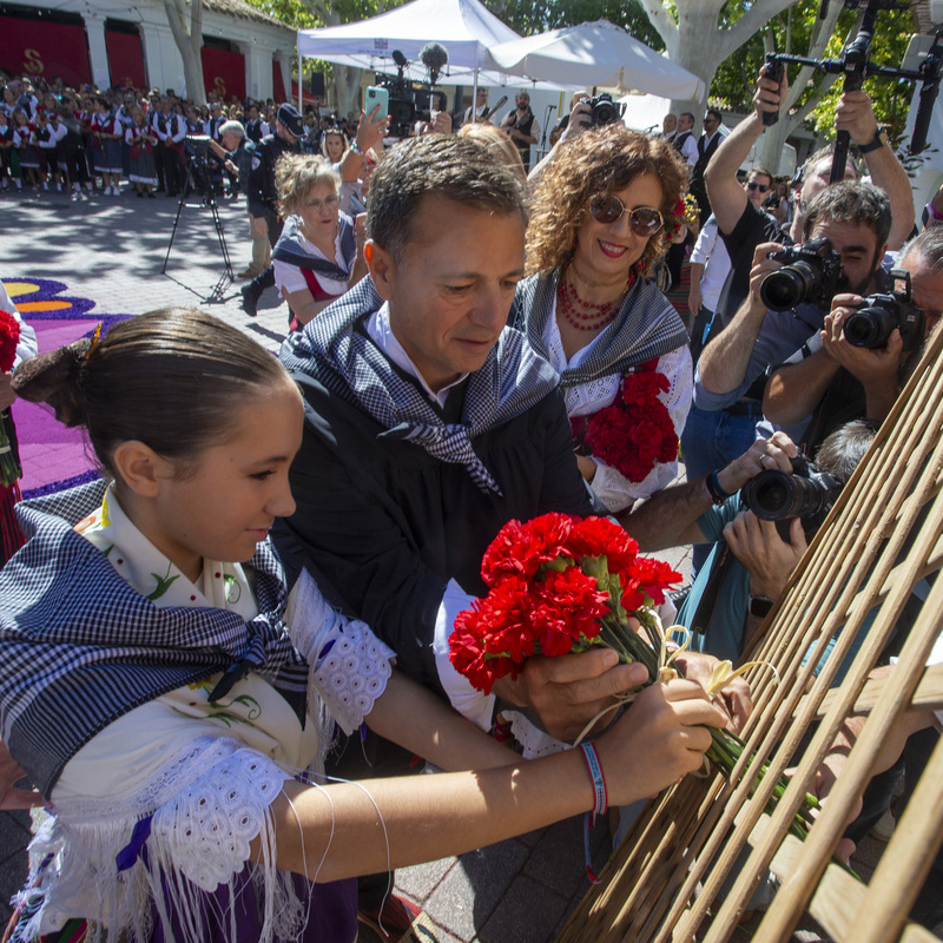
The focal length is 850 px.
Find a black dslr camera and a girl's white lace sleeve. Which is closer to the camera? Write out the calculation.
Black dslr camera: pixel (792, 496), depth: about 123.0 cm
Girl's white lace sleeve: pixel (338, 654), depth: about 111.6 cm
Compare the depths: 111.6 < 123.0
Closer: girl's white lace sleeve
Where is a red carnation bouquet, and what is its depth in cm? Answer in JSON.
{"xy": [576, 610], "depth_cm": 87.7}
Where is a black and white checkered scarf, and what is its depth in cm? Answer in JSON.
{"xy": [105, 639], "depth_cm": 89.3}
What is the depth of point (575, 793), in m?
0.926
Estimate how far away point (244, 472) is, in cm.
98.6
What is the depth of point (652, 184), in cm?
177.0
